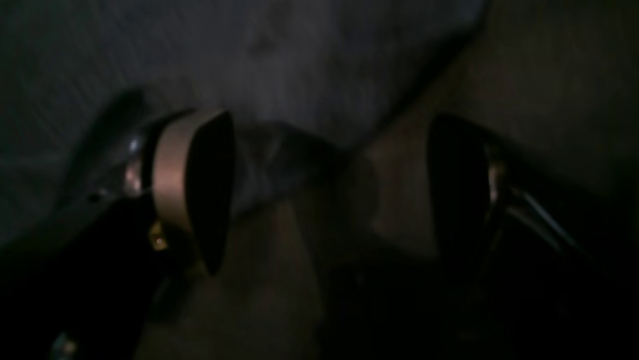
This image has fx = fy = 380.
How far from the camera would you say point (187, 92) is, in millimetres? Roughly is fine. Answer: Maybe 166 mm.
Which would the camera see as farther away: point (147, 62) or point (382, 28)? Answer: My answer is point (147, 62).
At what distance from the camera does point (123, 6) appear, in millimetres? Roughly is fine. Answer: Approximately 178 mm.
